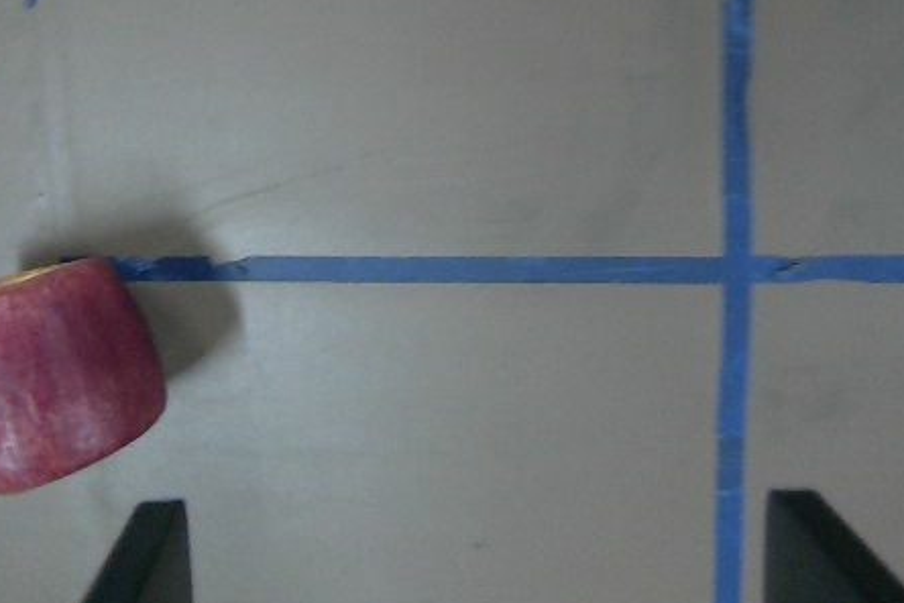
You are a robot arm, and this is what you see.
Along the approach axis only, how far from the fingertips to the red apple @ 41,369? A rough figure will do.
14 centimetres
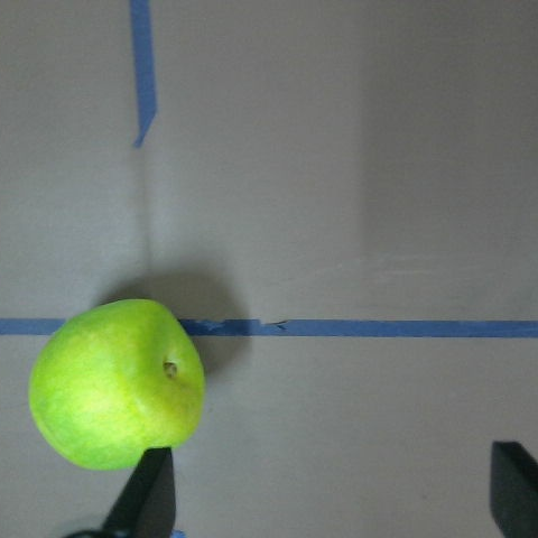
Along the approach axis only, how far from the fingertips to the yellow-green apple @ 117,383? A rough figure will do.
8 centimetres
